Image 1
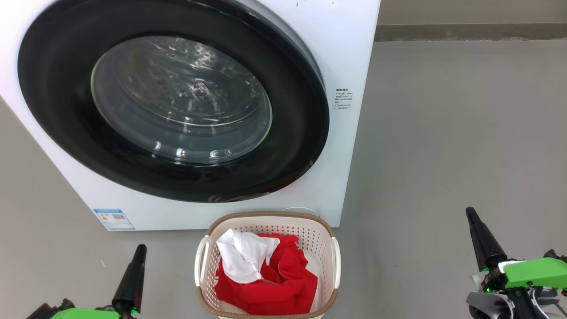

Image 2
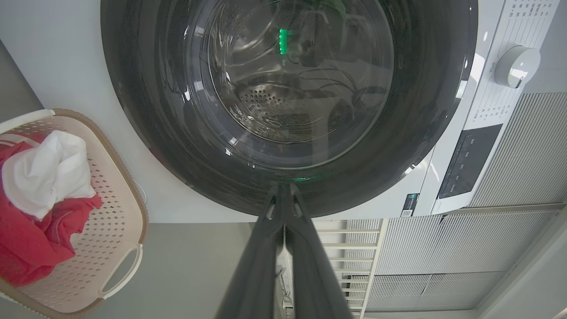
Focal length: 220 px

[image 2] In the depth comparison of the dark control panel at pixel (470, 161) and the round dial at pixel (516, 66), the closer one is the round dial.
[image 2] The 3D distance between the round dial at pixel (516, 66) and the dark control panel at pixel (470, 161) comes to 17.9 cm.
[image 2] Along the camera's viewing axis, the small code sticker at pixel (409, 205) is 45.2 cm out.
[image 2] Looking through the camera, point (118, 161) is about 41.4 cm away.
